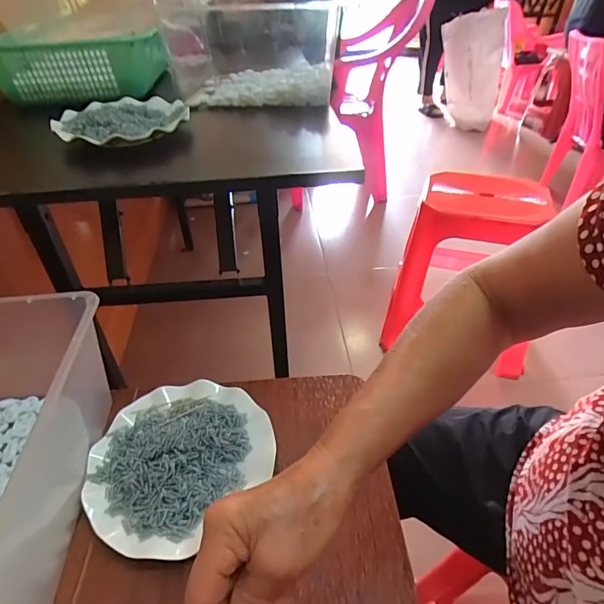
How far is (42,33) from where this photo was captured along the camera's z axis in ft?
3.54

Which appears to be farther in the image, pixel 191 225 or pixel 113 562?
pixel 191 225

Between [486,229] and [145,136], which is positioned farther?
[486,229]

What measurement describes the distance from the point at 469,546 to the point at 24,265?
0.73 metres

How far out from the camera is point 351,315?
6.087ft

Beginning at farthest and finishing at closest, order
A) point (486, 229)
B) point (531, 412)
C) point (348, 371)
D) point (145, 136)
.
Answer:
point (348, 371) → point (486, 229) → point (145, 136) → point (531, 412)

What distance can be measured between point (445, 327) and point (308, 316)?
4.965ft

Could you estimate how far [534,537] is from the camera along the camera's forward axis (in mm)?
307

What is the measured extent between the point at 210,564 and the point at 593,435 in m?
0.27

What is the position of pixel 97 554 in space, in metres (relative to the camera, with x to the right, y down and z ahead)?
(-0.182, 0.225, 0.372)

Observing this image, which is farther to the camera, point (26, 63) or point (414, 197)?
point (414, 197)

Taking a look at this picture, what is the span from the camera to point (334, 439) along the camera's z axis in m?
0.27

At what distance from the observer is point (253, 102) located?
711 mm

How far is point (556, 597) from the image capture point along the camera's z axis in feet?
0.90

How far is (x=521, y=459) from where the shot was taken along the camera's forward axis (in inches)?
16.10

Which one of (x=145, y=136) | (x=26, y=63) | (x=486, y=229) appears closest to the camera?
(x=145, y=136)

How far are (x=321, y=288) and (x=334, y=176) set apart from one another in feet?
4.16

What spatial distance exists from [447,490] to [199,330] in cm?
159.5

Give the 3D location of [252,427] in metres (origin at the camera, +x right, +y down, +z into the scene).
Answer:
(-0.053, 0.136, 0.456)

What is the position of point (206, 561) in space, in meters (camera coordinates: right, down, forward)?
(-0.054, 0.145, 0.234)

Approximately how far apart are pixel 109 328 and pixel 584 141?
217.7 cm

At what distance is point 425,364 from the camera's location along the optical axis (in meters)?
0.30

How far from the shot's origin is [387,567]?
14.66 inches
